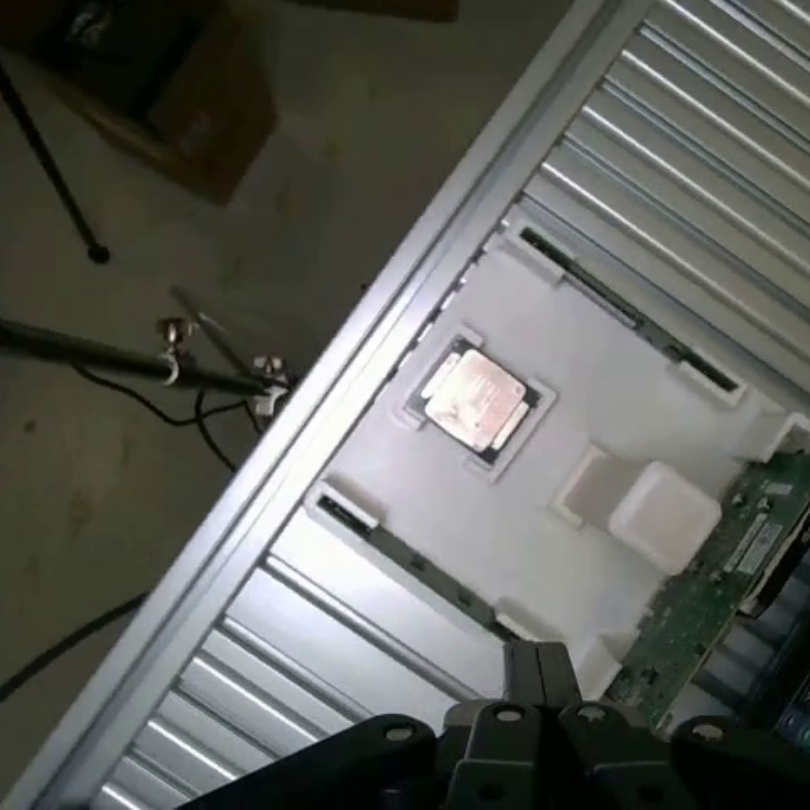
[request] For my lab report, what is the width of the silver processor chip seen at (x=475, y=397)? Roughly is fine.
[reply] 5 centimeters.
[request] What's the depth to the silver processor chip seen at (x=475, y=397)? Roughly is fine.
[reply] 34 centimeters.
